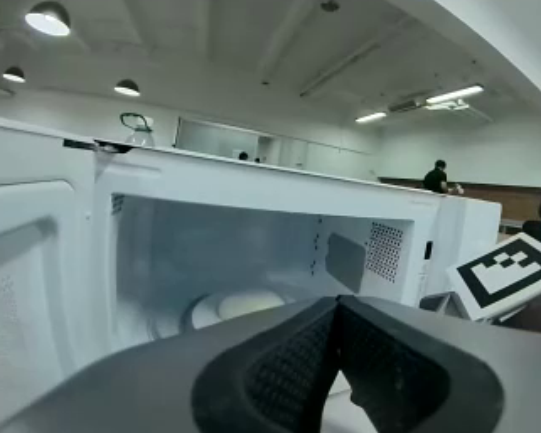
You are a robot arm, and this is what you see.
How far do you reckon point column 395, row 66 is from point column 476, row 189? I need it in feet. Tell me briefly. -> Close to 9.2 ft.
Measure the straight-line distance from point column 147, row 326 to point column 526, row 64. I need it in feet. Tell me briefly. -> Roughly 9.0 ft.
Of the two, point column 147, row 326 and point column 415, row 37, which is closest to the camera? Tell me briefly. -> Should be point column 147, row 326.
please estimate depth for point column 395, row 66
I need it in feet. Answer in a sentence. -> I'd estimate 10.8 ft.
how far point column 435, row 44 from point column 415, row 37
I need it in feet. Answer in a sentence. -> It's about 1.1 ft.
Need depth of point column 199, row 243 from the camera. I need it in feet. Tell me briefly. -> 1.5 ft, roughly.
Which object lies further away from the lens, point column 435, row 44 or point column 476, row 189? Answer in a sentence. -> I'd go with point column 476, row 189.
